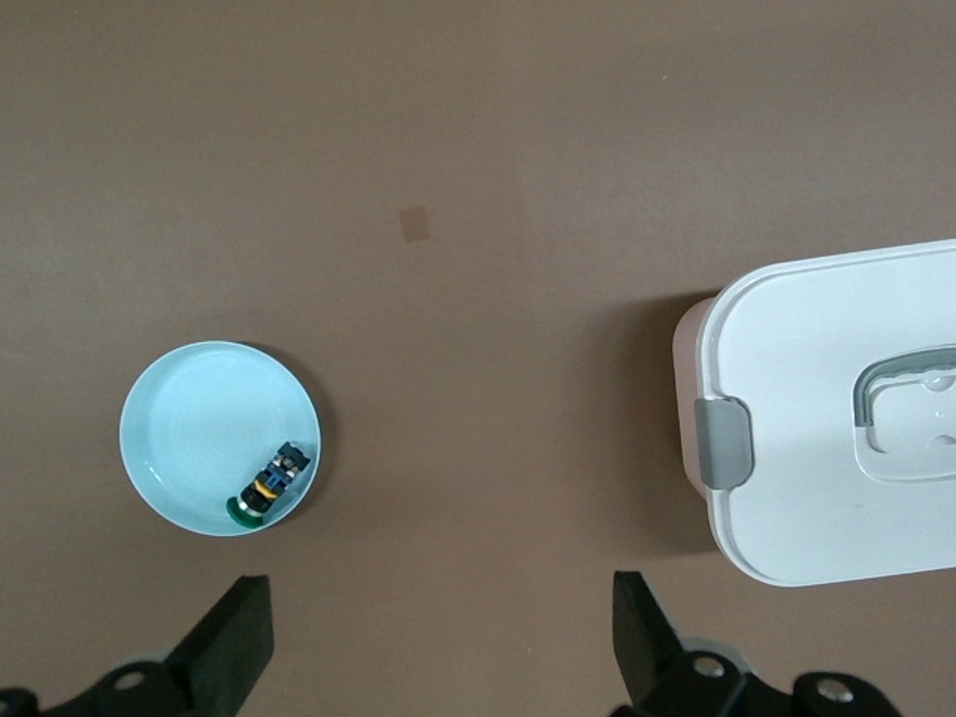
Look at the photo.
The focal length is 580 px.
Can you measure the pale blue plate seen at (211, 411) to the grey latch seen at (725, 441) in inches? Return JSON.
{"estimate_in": 17.8}
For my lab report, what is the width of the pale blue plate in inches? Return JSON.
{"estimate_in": 7.4}
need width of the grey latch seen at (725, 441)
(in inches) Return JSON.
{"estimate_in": 1.4}
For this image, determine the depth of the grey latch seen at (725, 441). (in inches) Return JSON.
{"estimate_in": 15.8}
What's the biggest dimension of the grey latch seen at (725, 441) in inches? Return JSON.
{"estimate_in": 2.5}
